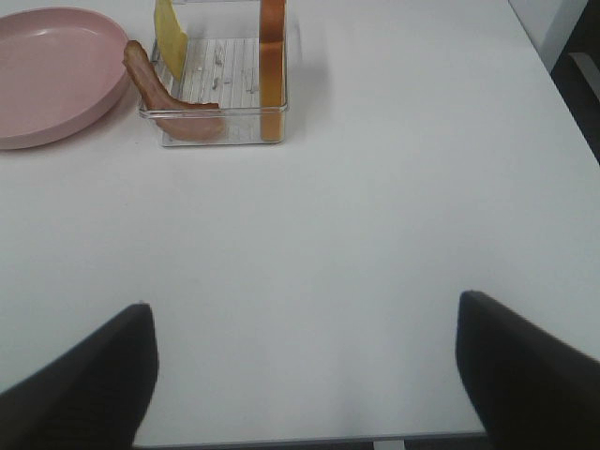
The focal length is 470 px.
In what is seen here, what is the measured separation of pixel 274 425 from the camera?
1.022ft

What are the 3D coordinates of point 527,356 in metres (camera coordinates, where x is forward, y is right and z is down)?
(0.088, 0.042, 0.028)

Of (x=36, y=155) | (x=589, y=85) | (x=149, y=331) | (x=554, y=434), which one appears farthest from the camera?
(x=589, y=85)

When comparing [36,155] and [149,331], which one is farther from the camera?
[36,155]

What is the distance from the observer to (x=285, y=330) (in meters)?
0.348

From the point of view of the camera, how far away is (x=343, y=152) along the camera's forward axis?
45.2 centimetres

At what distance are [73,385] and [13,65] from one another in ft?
1.814

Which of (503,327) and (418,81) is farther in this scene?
(418,81)

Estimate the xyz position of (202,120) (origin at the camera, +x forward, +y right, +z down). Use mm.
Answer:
(430, -89, -81)

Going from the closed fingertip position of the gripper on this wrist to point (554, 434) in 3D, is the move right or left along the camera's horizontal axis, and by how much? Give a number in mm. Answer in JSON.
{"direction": "right", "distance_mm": 43}

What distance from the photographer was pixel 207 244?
1.287 ft

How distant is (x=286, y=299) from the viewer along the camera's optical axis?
363 mm

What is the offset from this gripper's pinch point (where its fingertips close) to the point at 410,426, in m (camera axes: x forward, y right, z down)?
(0.191, 0.072, 0.112)

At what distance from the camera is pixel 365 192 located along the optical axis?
423 millimetres

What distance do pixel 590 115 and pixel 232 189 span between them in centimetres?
142.4

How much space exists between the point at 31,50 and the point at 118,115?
0.511 ft

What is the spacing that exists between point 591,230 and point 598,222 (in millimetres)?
12

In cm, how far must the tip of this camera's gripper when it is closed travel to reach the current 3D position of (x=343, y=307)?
24.5

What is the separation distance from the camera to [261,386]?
12.82 inches

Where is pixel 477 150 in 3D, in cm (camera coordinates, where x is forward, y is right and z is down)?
(45.2, 17.0, -5.6)

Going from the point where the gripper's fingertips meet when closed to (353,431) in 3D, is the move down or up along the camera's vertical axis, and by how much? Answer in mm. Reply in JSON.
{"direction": "down", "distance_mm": 115}

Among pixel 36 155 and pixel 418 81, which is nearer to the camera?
pixel 36 155

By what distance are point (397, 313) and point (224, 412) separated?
143 mm

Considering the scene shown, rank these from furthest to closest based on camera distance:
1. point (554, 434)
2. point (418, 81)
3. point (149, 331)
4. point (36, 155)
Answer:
point (418, 81), point (36, 155), point (149, 331), point (554, 434)

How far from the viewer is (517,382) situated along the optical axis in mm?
93

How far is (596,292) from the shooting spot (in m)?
0.366
